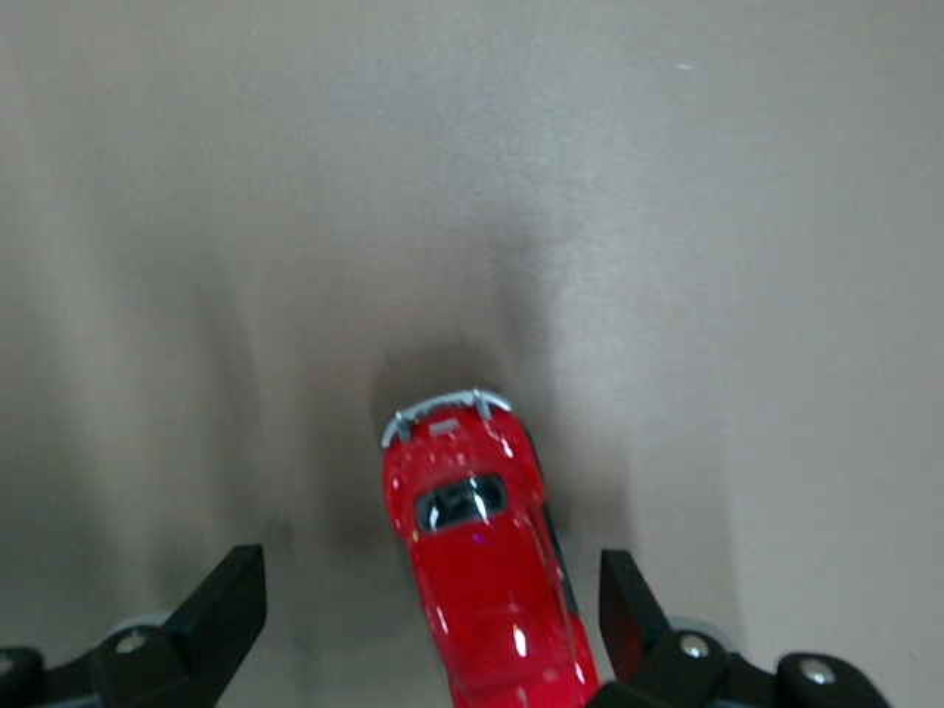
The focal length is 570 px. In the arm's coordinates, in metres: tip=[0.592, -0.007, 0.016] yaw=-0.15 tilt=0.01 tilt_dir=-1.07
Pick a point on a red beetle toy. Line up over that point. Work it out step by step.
Red beetle toy: at (487, 583)
Going straight down, the gripper lands at: (438, 564)
Error right in the image ≈ 0.014 m
Error up in the image ≈ 0.002 m
Image right, in the arm's axes = (cos(yaw), sin(yaw)) = (cos(-0.15), sin(-0.15)) = (0.989, -0.149)
Image up, in the arm's axes = (-sin(yaw), cos(yaw)) = (0.149, 0.989)
Move = error right × image right + error up × image up = 0.014 × (0.989, -0.149) + 0.002 × (0.149, 0.989) = (0.014, 0.000) m
Goal = tip + move = (0.592, -0.007) + (0.014, 0.000) = (0.606, -0.007) m
Length of the move = √(0.014² + 0.000²) = 0.014 m
Lined up before moving (within 0.02 m)? 0.014 < 0.02, so yes
